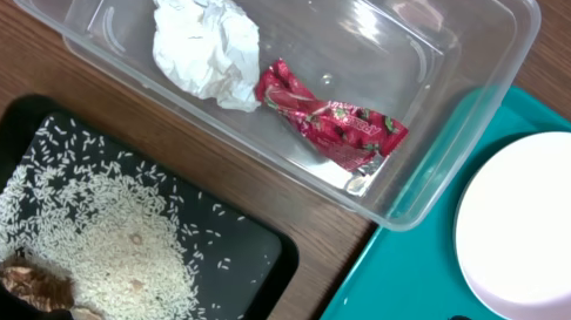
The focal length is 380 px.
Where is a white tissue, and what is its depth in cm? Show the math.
Location: (206, 43)
Endpoints: (153, 49), (257, 47)
Size in pixels = sqrt((257 - 153)^2 + (49 - 47)^2) = 104 px
Physical size: about 8.4 cm
Distance = focal length * physical size / size in pixels = 380 * 8.4 / 104 = 30.7 cm
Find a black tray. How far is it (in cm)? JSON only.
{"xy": [244, 288], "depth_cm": 36.5}
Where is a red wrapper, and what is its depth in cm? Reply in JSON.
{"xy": [351, 133], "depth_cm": 30.8}
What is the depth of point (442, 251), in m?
0.373
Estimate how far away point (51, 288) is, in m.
0.343
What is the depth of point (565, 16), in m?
0.364
